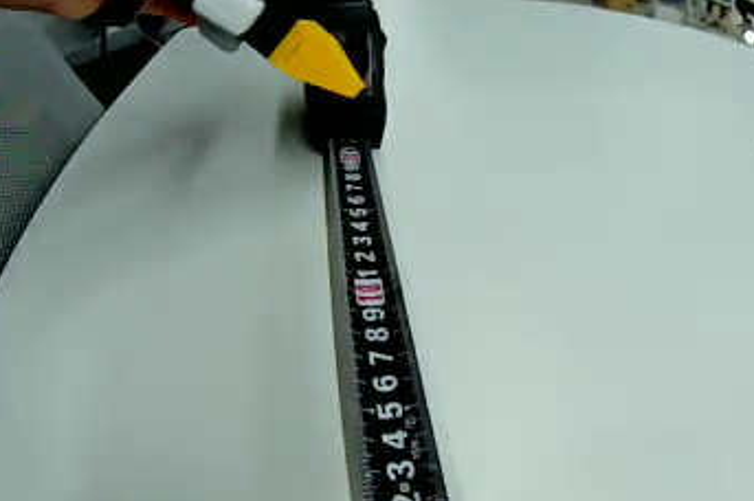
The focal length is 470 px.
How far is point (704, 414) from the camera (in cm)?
15.6
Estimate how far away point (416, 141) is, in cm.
26.7
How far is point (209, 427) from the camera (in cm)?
14.8
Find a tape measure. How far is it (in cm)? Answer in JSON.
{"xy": [394, 460], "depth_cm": 13.0}
